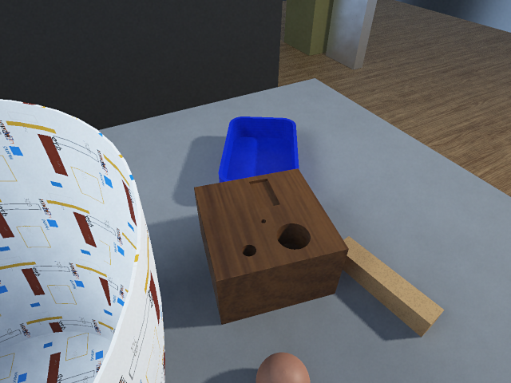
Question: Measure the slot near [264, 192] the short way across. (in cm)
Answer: 2.0 centimeters.

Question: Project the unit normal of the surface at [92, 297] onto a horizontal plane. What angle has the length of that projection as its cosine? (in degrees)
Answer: 15 deg.

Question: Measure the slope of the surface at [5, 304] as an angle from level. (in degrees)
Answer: 75 deg.

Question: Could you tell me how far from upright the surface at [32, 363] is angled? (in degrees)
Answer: 90 deg.

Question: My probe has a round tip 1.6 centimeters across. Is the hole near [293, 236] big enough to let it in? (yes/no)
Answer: Yes.

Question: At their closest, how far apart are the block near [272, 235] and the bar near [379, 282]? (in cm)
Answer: 1.5 centimeters.

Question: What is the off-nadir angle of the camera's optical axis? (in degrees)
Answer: 48 deg.

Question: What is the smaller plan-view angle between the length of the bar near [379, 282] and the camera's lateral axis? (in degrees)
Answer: 52 deg.

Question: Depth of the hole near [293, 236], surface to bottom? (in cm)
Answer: 2.8 centimeters.

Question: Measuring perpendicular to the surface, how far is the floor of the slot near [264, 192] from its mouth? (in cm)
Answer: 0.4 centimeters.

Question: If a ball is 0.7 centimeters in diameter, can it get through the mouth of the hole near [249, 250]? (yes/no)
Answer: Yes.

